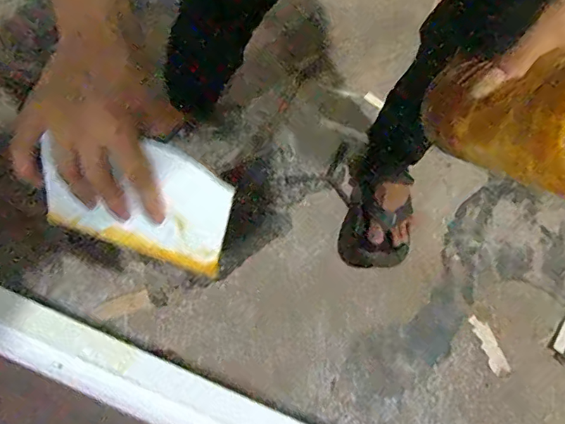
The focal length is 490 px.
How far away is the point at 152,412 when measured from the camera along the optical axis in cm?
34.8

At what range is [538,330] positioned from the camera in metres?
0.911

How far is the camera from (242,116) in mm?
1013

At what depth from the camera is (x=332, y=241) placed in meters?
0.937

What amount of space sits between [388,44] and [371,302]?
1.844ft

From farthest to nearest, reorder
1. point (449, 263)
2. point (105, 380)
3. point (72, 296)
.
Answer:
point (449, 263)
point (72, 296)
point (105, 380)

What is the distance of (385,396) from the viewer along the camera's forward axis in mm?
858

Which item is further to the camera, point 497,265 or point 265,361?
point 497,265

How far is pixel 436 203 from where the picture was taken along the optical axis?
98.8 centimetres

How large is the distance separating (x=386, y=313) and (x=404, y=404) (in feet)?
0.522

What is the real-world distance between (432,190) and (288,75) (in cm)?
38.6

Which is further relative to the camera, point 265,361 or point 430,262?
point 430,262

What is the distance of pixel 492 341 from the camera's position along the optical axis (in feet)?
2.945

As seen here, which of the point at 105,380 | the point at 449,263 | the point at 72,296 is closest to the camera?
the point at 105,380

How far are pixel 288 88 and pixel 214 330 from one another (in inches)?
20.53

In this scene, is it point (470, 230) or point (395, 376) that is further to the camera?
point (470, 230)

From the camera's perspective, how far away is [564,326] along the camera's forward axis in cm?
90.6

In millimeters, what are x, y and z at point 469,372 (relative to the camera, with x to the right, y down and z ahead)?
(337, 289, 888)

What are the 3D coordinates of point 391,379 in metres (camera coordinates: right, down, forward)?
(0.193, 0.297, 0.870)

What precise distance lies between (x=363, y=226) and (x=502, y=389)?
38.4cm

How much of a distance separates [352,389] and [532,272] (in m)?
0.412

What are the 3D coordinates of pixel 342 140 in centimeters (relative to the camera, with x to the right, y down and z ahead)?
(12.1, -14.4, 98.9)

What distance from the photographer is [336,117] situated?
101.5 centimetres
